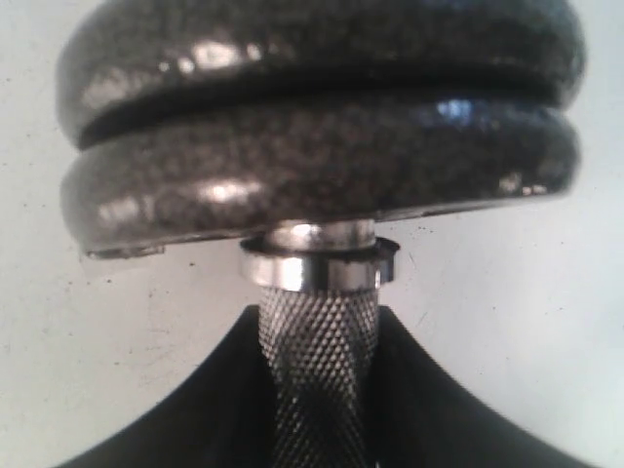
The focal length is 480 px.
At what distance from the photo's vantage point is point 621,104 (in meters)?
0.18

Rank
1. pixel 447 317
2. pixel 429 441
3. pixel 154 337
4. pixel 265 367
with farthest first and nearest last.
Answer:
pixel 447 317 > pixel 154 337 > pixel 265 367 > pixel 429 441

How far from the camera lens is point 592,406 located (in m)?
0.20

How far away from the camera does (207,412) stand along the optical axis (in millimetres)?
70

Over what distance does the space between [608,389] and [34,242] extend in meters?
0.22

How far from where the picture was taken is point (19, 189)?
96 mm

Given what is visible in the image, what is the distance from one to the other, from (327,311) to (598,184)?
14.7 centimetres

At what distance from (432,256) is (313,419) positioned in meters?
0.09

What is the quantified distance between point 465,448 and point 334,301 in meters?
0.03

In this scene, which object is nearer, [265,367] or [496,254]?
[265,367]

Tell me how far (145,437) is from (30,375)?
4.8 cm

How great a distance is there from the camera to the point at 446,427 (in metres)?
0.07

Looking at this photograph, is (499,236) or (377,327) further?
(499,236)

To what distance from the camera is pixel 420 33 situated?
0.197 ft

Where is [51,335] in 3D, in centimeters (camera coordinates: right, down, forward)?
(-5.3, 2.5, 10.0)

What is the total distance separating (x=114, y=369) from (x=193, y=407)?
0.04 m

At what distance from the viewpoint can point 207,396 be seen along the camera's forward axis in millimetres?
74

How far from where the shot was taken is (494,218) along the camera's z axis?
0.16 metres

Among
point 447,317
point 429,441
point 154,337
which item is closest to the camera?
point 429,441

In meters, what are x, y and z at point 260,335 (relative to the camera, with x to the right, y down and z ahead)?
(-0.009, 0.023, 0.089)

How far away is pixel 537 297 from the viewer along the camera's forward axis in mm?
179

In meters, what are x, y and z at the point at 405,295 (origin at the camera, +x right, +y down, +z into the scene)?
(0.031, 0.027, 0.155)

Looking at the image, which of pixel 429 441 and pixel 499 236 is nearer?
pixel 429 441
